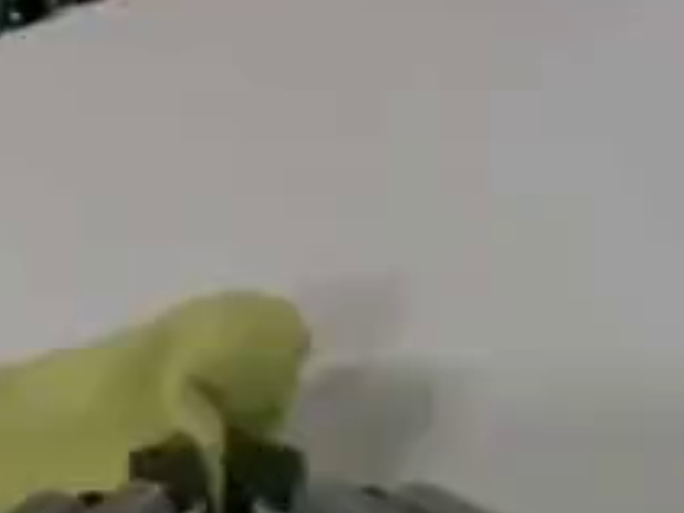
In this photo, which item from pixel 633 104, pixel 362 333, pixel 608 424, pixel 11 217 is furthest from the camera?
pixel 11 217

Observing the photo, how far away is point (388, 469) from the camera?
0.796ft

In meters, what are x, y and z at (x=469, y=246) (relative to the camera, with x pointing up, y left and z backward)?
(0.003, -0.032, -0.289)

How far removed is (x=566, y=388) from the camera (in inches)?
9.69

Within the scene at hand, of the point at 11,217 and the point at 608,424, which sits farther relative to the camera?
the point at 11,217

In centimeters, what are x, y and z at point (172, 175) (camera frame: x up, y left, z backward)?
(2.7, 5.7, -35.4)

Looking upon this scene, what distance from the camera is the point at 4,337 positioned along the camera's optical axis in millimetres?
317

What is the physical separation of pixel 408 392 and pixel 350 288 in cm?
4.2

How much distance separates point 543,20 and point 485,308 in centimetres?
12.9

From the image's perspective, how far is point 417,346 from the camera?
0.877ft

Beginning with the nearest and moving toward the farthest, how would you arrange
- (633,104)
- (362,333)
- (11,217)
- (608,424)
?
(608,424) → (362,333) → (633,104) → (11,217)

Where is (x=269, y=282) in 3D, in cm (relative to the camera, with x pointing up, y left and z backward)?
(-0.7, 2.1, -30.0)

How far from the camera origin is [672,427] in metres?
0.231

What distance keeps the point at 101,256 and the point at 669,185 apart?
16.6 centimetres

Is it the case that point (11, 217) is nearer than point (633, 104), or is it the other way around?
point (633, 104)

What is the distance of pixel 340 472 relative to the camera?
0.245 m

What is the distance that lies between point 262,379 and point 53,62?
251 millimetres

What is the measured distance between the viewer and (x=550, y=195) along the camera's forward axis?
0.967 ft

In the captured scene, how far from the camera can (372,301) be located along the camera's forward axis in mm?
283

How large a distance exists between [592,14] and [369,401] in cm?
16.2

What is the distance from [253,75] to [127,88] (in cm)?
5.4

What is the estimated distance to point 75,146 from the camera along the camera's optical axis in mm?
387

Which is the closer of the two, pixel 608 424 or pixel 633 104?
pixel 608 424
